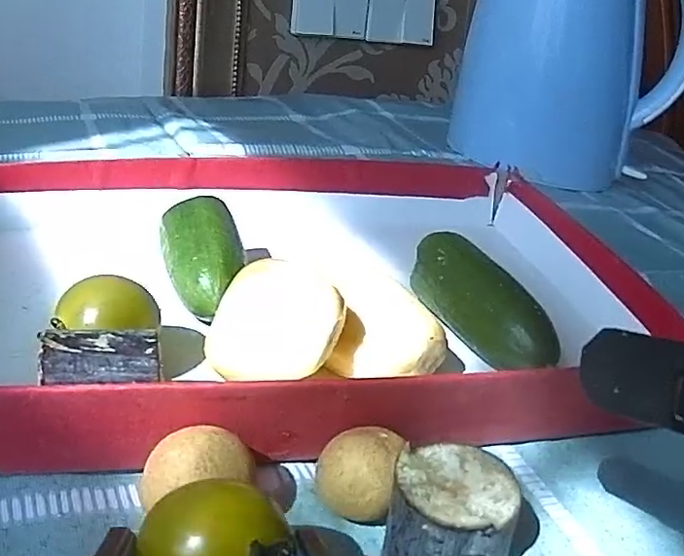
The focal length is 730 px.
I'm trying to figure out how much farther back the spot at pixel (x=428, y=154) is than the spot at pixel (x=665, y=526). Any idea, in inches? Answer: by 13.7 inches
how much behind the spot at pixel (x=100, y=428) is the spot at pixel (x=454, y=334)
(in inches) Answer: Close to 4.6 inches.
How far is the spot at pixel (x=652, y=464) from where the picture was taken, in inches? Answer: 9.7 inches, roughly.
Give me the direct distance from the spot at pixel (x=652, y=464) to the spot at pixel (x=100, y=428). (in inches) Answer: My estimate is 7.6 inches.
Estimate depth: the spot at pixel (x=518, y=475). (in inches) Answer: I'd estimate 9.0 inches.
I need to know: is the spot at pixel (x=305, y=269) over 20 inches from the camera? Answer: No.
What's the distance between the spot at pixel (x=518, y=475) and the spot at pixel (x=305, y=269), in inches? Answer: 3.9 inches or so.
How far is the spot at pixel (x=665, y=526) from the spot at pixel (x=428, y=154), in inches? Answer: Roughly 15.4 inches in a straight line.
